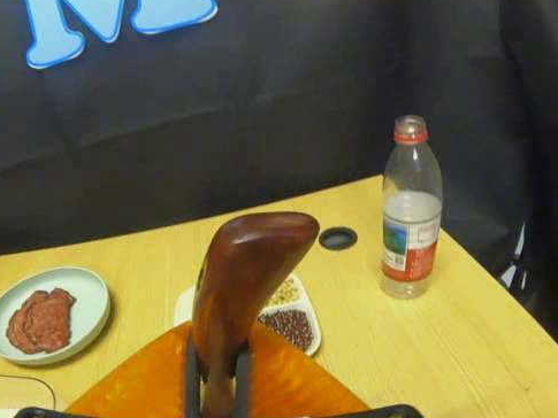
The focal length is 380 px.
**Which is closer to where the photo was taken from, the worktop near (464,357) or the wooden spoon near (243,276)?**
the wooden spoon

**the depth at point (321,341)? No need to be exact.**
about 36cm

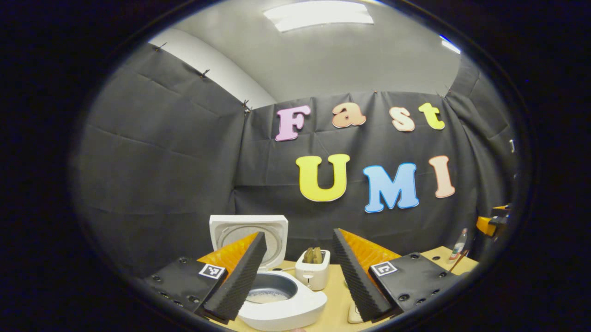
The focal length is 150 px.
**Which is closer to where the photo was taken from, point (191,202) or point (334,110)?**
point (191,202)

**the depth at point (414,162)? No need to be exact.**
about 69cm

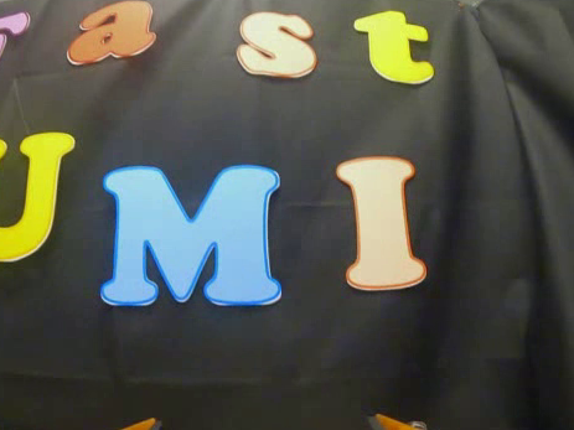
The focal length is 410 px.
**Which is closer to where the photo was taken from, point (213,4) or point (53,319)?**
point (53,319)

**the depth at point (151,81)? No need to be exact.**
about 80cm

